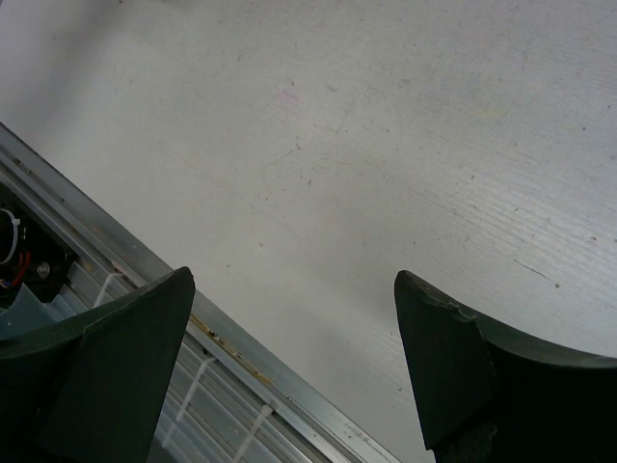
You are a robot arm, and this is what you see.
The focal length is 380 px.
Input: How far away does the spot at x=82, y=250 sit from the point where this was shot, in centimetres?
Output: 42 centimetres
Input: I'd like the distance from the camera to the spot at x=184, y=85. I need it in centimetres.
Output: 38 centimetres
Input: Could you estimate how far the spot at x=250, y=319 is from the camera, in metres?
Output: 0.32 metres
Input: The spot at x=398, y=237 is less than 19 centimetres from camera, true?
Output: no
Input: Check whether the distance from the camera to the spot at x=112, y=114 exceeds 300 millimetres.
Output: yes
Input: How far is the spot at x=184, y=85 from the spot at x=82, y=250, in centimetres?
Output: 22 centimetres
